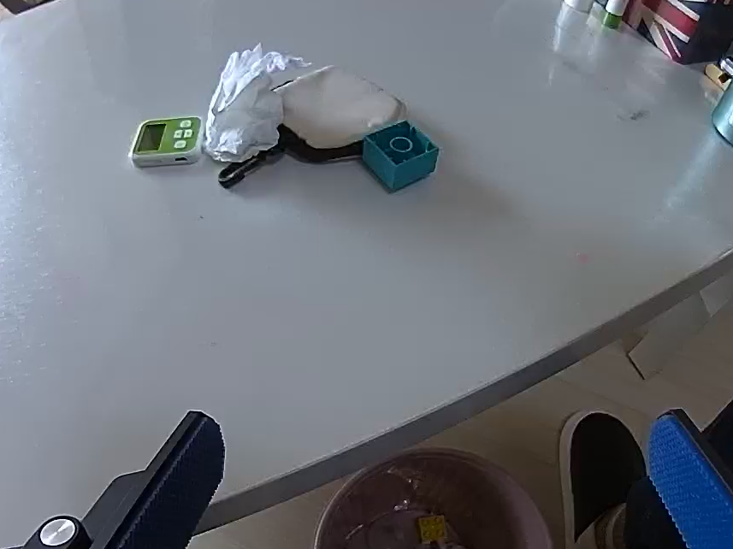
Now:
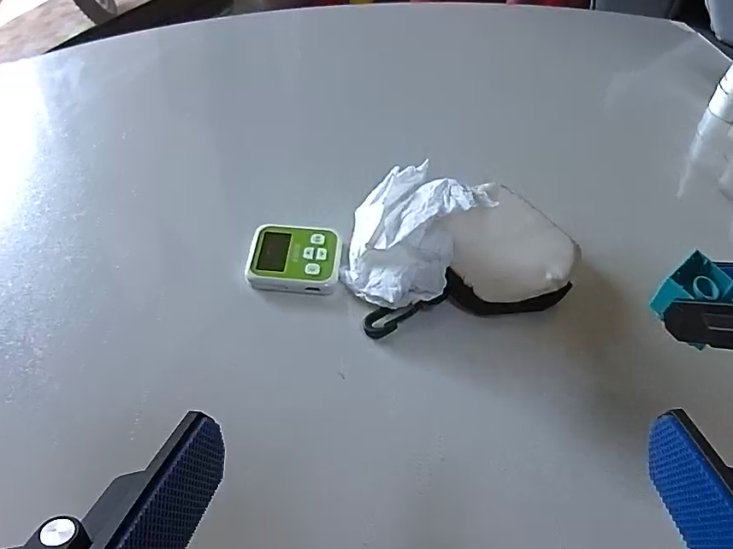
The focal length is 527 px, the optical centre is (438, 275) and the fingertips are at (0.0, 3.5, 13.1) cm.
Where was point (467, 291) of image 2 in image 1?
[300, 142]
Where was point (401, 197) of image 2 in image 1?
[238, 71]
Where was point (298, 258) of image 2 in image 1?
[169, 139]
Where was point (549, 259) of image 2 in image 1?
[372, 112]
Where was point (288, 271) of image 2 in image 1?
[162, 148]
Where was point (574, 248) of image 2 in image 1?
[397, 104]
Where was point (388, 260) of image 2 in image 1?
[231, 122]
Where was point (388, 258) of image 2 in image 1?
[231, 120]
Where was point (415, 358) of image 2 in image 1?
[259, 199]
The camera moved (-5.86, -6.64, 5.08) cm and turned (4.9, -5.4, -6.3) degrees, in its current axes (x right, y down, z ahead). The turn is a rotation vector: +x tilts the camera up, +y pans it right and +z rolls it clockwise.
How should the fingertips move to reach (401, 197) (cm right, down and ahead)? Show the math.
In image 1: (238, 71)
Lens distortion: too large to triangulate
Depth ≈ 23.0 cm
Right of the camera = (x - centre x) * depth / focal length = (401 - 438) * 23.0 / 527 = -1.6 cm
Down from the camera = (y - centre y) * depth / focal length = (197 - 275) * 23.0 / 527 = -3.4 cm
From the fingertips = (right, down, depth) - fingertips = (-1.6, -3.4, 23.0) - (0.0, 3.5, 13.1) = (-1.6, -6.9, 9.9) cm
Between the fingers? no
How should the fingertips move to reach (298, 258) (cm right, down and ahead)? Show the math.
In image 1: (169, 139)
Lens distortion: too large to triangulate
Depth ≈ 25.8 cm
Right of the camera ≈ -7.0 cm
Down from the camera ≈ -0.9 cm
From the fingertips = (right, down, depth) - fingertips = (-7.0, -0.9, 25.8) - (0.0, 3.5, 13.1) = (-7.0, -4.4, 12.7) cm
Between the fingers? no
